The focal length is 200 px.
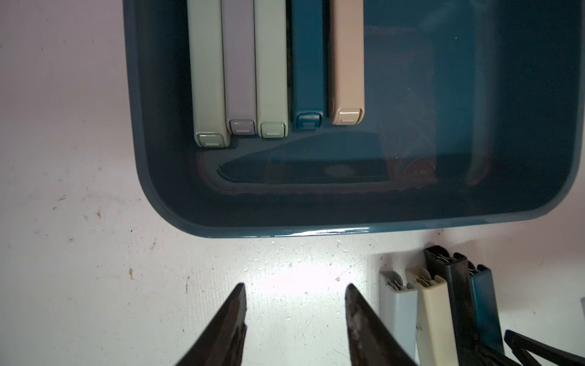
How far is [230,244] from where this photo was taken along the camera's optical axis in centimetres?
21.4

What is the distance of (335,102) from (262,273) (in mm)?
178

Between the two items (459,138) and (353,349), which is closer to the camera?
(353,349)

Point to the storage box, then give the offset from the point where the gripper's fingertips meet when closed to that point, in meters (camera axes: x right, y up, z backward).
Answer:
(316, 229), offset (0.017, 0.017, -0.053)

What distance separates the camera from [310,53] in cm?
18.2

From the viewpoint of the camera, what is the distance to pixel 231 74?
0.588 feet

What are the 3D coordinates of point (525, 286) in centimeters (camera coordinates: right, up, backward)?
(29.1, -12.4, -25.5)

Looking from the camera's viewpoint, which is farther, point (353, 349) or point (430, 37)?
point (430, 37)

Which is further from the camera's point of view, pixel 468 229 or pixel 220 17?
pixel 468 229

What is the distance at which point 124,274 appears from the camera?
8.02 inches

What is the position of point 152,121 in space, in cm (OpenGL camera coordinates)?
(-9.7, 3.8, -14.3)

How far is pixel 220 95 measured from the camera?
180mm

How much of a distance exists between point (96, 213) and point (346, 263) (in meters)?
0.259

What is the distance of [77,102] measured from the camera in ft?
0.625

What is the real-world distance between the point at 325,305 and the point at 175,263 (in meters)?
0.167

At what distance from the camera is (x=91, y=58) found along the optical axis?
19.0cm

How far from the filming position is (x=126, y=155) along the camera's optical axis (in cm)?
19.8

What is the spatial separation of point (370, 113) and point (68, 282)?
343mm
